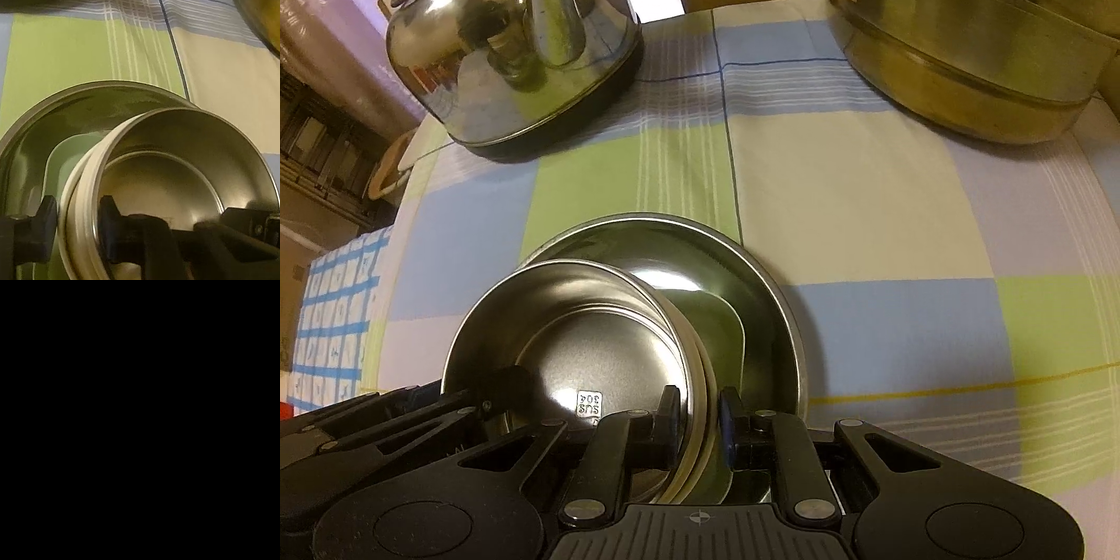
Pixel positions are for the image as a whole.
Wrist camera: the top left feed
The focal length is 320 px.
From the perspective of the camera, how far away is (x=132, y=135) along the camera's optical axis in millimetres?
180

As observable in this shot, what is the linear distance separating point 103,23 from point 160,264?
0.932 feet

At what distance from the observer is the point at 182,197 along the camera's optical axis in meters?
0.20

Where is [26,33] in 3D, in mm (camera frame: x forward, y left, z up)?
(276, 106, 102)

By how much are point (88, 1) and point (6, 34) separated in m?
0.10

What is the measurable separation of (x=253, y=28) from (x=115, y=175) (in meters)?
0.32

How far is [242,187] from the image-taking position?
0.613ft

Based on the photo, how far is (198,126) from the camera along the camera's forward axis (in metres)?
0.18

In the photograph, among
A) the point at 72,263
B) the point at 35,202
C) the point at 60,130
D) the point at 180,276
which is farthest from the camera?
the point at 60,130

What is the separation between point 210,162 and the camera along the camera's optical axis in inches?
7.63

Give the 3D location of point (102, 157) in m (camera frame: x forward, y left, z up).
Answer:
(0.131, 0.016, -0.007)

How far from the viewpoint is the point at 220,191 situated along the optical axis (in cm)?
19.5

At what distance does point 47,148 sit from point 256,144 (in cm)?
20.3

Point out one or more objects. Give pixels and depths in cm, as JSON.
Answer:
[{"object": "pale green dish", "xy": [63, 162], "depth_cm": 22.3}]

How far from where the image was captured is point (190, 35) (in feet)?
1.13

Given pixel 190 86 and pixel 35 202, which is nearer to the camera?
pixel 35 202

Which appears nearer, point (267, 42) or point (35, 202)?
point (35, 202)

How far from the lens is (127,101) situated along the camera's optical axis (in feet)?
0.81
